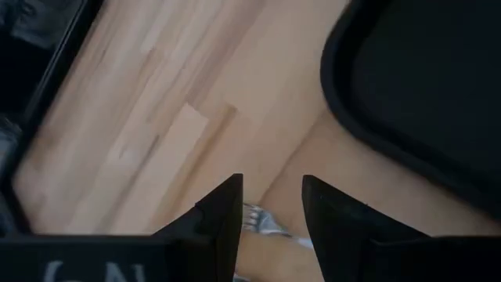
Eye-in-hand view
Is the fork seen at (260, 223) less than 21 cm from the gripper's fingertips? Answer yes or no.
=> yes
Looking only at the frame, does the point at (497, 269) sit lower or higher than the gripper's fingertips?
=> lower
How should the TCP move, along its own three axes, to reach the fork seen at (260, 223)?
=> left by 0.4 cm / down by 8.1 cm / forward by 8.2 cm
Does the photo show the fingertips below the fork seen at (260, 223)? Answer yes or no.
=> no
